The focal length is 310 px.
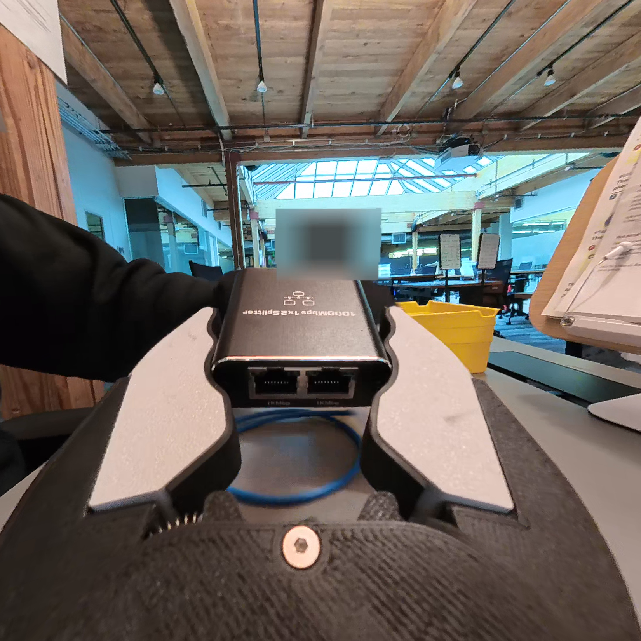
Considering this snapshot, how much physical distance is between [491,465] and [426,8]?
179.84 inches

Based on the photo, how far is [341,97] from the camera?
466.0cm

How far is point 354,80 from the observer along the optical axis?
429.5 cm

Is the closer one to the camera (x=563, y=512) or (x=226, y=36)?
(x=563, y=512)

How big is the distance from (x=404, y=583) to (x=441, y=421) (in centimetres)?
3.9

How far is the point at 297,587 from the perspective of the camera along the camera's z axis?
0.044 meters

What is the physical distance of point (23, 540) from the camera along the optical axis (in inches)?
1.95

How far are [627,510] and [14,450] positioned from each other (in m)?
0.539

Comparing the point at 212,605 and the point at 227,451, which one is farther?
the point at 227,451

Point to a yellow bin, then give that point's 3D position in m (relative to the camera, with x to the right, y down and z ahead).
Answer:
[457,331], at (0.203, 0.018, 0.486)

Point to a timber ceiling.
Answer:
[331,45]

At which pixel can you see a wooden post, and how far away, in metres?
[29,150], 0.714 metres

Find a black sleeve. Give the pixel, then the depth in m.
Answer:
(49, 287), 0.309 m

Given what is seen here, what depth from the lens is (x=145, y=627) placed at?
0.129 ft

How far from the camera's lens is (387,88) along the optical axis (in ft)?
14.919

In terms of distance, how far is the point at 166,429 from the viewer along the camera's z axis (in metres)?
0.071

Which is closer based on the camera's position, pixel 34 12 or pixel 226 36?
pixel 34 12

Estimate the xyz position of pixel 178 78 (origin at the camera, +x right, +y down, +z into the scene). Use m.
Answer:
(-1.791, -3.028, 3.905)

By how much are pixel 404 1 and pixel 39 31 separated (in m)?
3.657

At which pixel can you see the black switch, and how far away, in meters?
[297,327], 0.105 meters

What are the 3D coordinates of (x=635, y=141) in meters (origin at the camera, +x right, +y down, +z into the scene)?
(0.349, -0.198, 0.379)

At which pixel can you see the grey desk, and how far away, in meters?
[594,420], 0.348 meters

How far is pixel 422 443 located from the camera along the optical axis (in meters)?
0.072
